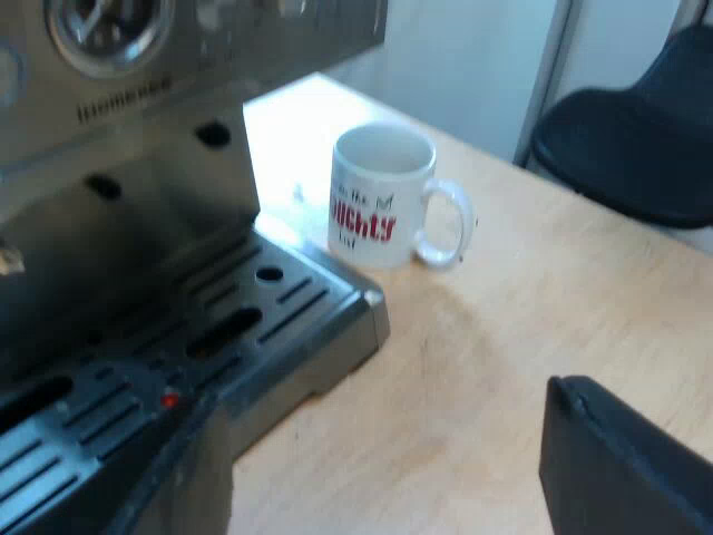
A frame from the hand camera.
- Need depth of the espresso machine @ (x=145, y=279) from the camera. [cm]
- ~44.2 cm
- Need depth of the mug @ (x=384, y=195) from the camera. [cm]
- ~49.9 cm
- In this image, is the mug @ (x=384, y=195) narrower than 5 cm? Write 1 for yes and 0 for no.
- 0
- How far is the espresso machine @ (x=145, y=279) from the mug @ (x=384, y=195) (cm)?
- ~17.9 cm
